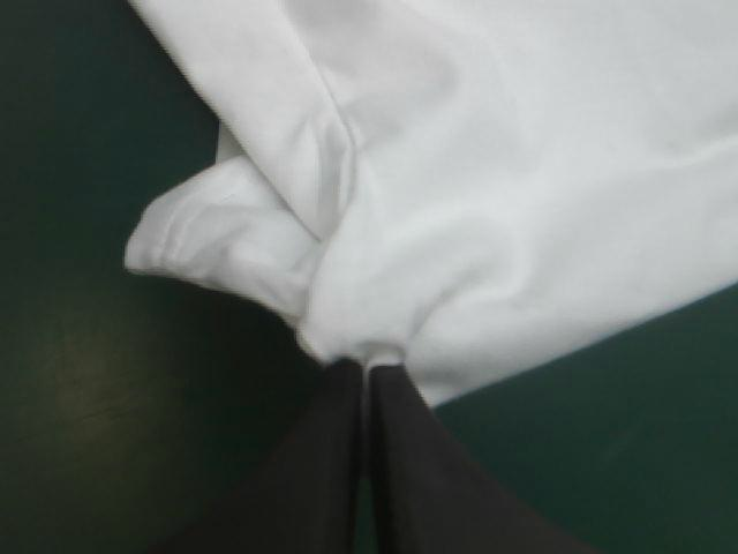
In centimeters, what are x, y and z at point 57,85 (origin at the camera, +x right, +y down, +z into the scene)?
(-9.5, -5.0, 17.7)

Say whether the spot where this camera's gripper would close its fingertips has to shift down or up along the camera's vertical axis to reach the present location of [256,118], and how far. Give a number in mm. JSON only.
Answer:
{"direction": "up", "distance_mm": 68}

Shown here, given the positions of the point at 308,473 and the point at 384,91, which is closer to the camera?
the point at 308,473

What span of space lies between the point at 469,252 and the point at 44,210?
0.431ft

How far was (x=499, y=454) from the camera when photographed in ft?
0.614

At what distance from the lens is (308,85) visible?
16.6 cm

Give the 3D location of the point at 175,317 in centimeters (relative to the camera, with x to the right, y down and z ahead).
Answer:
(-5.9, 2.2, 18.0)

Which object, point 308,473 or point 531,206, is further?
point 531,206

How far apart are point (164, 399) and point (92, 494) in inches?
1.41

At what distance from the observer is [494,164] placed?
0.563 feet

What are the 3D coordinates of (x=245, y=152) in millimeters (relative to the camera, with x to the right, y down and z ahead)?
(-35, -28, 168)

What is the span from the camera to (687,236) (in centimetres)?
17.9

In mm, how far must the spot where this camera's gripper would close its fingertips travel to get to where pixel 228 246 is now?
60

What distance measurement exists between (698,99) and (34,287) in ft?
0.714

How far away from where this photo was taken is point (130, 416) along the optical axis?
0.590 feet

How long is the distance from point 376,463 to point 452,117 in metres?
0.105

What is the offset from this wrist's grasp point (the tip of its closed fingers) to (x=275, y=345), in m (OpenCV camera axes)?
(-0.030, -0.001, 0.062)

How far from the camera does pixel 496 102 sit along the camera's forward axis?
0.567ft

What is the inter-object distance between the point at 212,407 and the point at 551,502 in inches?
4.51

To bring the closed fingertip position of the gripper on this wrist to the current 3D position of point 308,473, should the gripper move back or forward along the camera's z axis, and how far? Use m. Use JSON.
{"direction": "back", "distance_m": 0.045}

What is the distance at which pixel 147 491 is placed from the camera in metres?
0.181

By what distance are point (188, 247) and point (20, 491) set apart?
97 millimetres

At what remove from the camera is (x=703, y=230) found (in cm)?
17.9

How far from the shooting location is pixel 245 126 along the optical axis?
0.161 m
